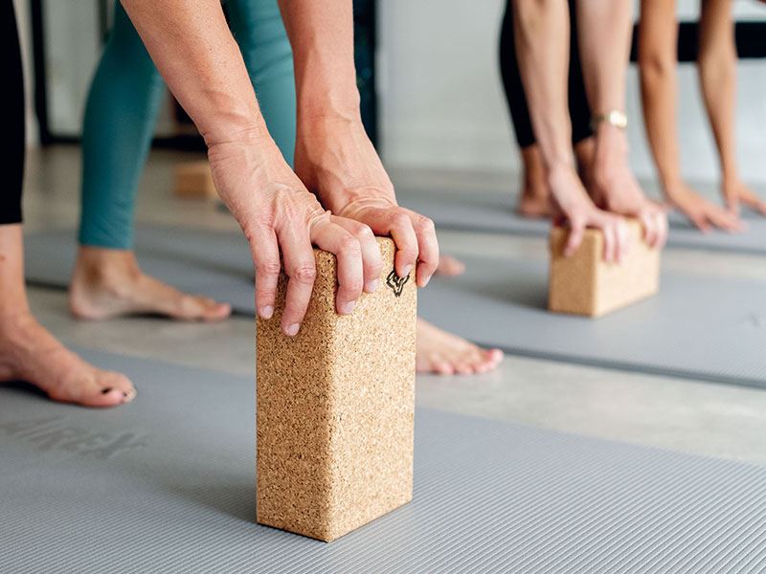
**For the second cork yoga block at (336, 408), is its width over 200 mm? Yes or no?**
no

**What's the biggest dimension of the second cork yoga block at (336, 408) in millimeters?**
235

